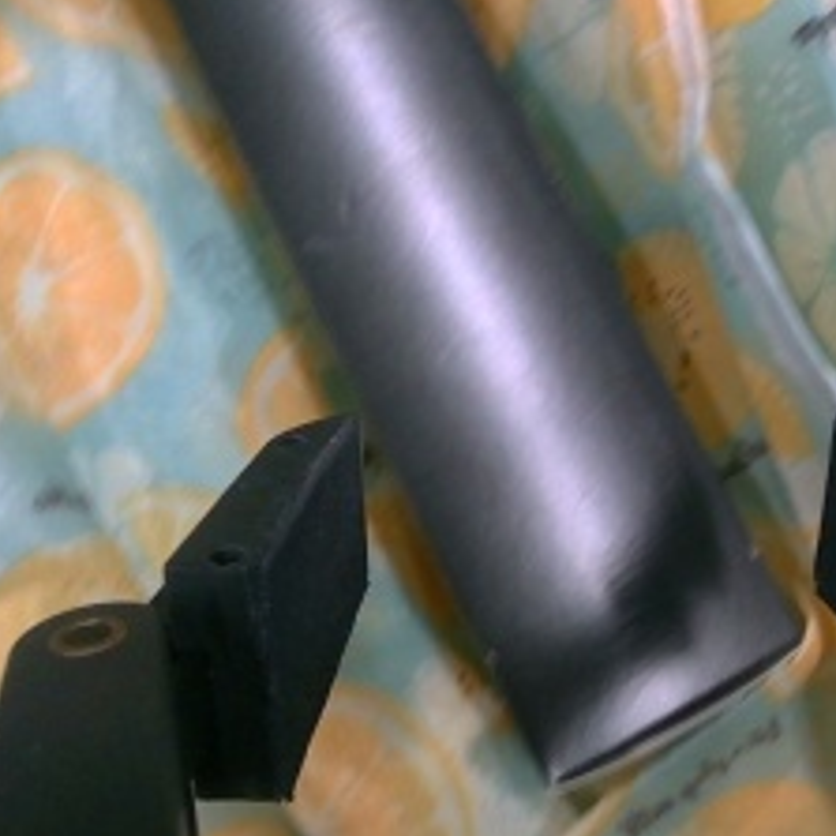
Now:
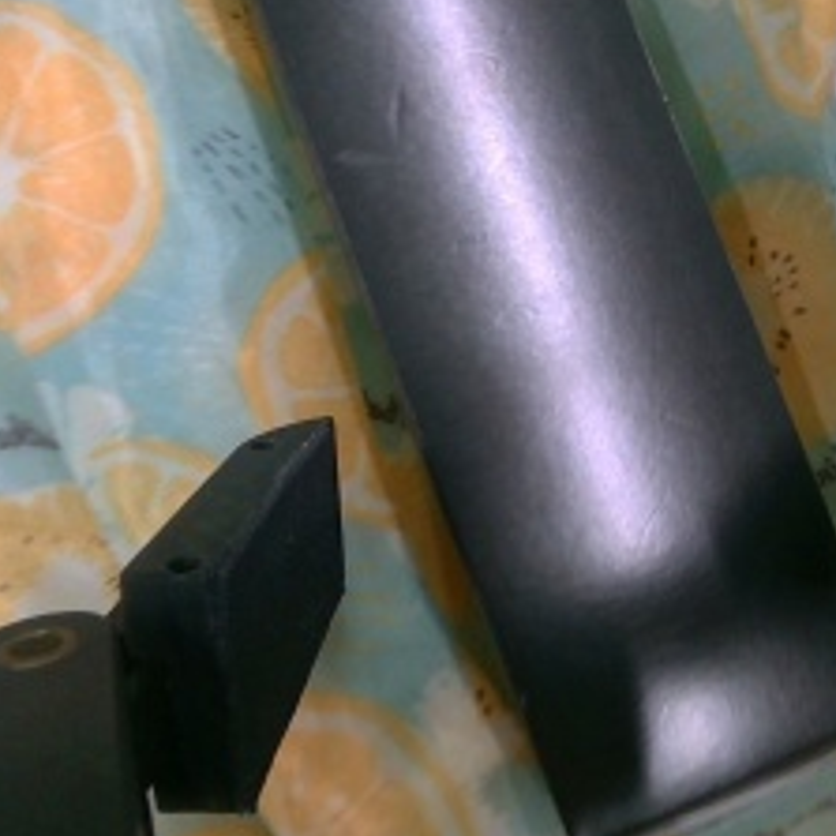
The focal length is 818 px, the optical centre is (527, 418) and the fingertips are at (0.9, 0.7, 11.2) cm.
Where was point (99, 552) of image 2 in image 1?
[128, 590]
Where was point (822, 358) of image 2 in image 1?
[717, 370]
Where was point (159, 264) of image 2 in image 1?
[165, 343]
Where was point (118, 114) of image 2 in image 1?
[124, 229]
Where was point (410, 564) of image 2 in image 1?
[393, 576]
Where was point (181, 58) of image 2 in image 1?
[172, 180]
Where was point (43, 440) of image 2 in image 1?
[76, 499]
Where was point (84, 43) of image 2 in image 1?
[94, 177]
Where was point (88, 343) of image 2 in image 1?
[110, 414]
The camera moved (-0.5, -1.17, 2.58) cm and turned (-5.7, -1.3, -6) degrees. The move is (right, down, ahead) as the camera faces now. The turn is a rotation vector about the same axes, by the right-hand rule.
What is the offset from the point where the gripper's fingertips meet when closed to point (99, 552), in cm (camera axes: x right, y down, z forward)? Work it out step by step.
Match in image 1: (128, 590)
Lens distortion: small
With the camera's turn undone = (128, 590) rotated by (5.7, 1.3, 6) degrees = (145, 465)
Disparity in y = 465 - 552 = -87 px
Pixels from centre = 465 - 418 = 47 px
Depth = (focal length * move down - pixels from centre * move ahead) / disparity = (818 * (-1.17) - 47 * 2.58) / (-87) = (-957.06 - 121.26) / (-87) = -1078.32 / (-87) = 12.4 cm
Right of the camera = (x - centre x) * depth / focal length = (99 - 527) * 12.4 / 818 = -6.5 cm
Down from the camera = (y - centre y) * depth / focal length = (552 - 418) * 12.4 / 818 = 2.0 cm
Offset = (right, down, depth) - fingertips = (-6.5, 2.0, 12.4) - (0.9, 0.7, 11.2) = (-7.4, 1.3, 1.2) cm
If I closed now, would that point be between the fingertips? no
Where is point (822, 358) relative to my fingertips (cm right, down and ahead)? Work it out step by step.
Match in image 1: (717, 370)
Lens distortion: small
With the camera's turn undone = (717, 370) rotated by (5.7, 1.3, 6) degrees = (747, 309)
Disparity in x = 747 - 822 = -75 px
Pixels from centre = 747 - 527 = 220 px
Depth = (focal length * move right - pixels from centre * move ahead) / disparity = (818 * (-0.5) - 220 * 2.58) / (-75) = (-409 - 567.6) / (-75) = -976.6 / (-75) = 13.0 cm
Right of the camera = (x - centre x) * depth / focal length = (822 - 527) * 13.0 / 818 = 4.7 cm
Down from the camera = (y - centre y) * depth / focal length = (358 - 418) * 13.0 / 818 = -1.0 cm
Offset = (right, down, depth) - fingertips = (4.7, -1.0, 13.0) - (0.9, 0.7, 11.2) = (3.8, -1.7, 1.8) cm
If I closed now, would that point be between the fingertips? no
